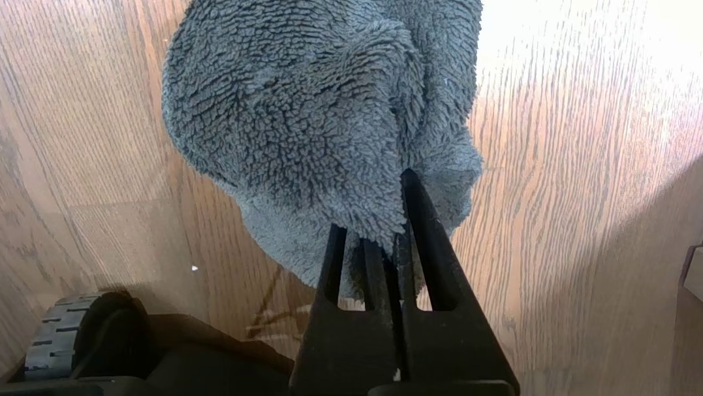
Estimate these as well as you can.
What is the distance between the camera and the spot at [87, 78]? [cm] 41.9
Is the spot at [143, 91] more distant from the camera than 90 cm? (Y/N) N.
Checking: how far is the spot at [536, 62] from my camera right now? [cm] 42.5
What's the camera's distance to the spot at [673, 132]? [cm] 45.7
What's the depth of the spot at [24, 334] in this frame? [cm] 55.4
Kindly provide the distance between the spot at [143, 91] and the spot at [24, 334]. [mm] 395
